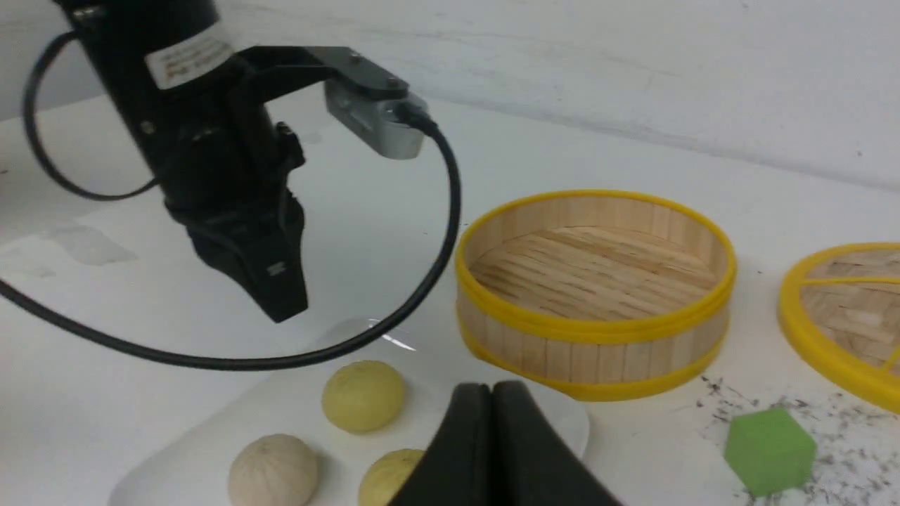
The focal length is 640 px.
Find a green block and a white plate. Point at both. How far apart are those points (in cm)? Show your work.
Green block: at (770, 448), depth ≈ 36.4 cm
White plate: at (176, 478), depth ≈ 41.5 cm
Gap across the image ≈ 36.1 cm
Depth gap = 41.5 − 36.4 = 5.1 cm
Distance = √(gap across the image² + depth gap²) = √(36.1² + 5.1²) = 36.5 cm
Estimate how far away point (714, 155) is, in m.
0.825
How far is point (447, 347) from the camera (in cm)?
51.7
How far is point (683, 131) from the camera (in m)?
0.849
